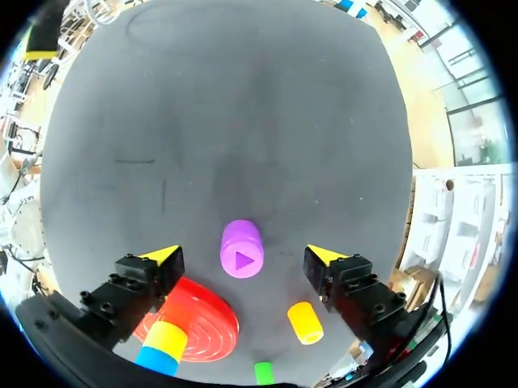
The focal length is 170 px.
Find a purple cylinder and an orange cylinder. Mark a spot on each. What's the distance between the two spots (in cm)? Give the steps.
Purple cylinder: at (241, 248), depth ~ 11.2 cm
Orange cylinder: at (305, 322), depth ~ 13.7 cm
Gap across the image ~ 12.5 cm
Depth gap = 13.7 - 11.2 = 2.5 cm
Straight-line distance = sqrt(gap across the image**2 + depth gap**2) = sqrt(12.5**2 + 2.5**2) = 12.7 cm
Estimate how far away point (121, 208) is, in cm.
15.4
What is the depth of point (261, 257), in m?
0.113
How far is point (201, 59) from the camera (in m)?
0.149
